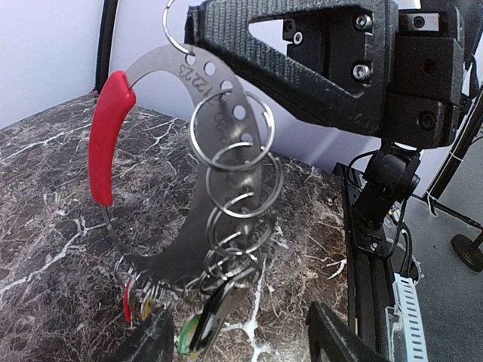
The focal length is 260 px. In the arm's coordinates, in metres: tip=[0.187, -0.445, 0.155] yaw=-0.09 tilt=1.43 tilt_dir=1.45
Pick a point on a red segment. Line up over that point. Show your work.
Red segment: pixel (116, 101)
Spot straight below the gripper: below the picture
Gap right in the picture: about -0.065 m
Gap up in the picture: about 0.046 m
Picture right, in the arm's axes = (cos(yaw), sin(yaw)) = (cos(-0.09), sin(-0.09)) = (0.996, -0.090)
Picture up, in the arm's axes = (-sin(yaw), cos(yaw)) = (0.090, 0.996)
Move = gap right * picture right + gap up * picture up = -0.065 * (0.996, -0.090) + 0.046 * (0.090, 0.996) = (-0.061, 0.052) m
Goal = tip + move = (0.187, -0.445) + (-0.061, 0.052) = (0.126, -0.393) m
Distance to move = sqrt((-0.061)^2 + 0.052^2) = 0.080 m
Lined up already (within 0.02 m)? 0.080 >= 0.02, so no
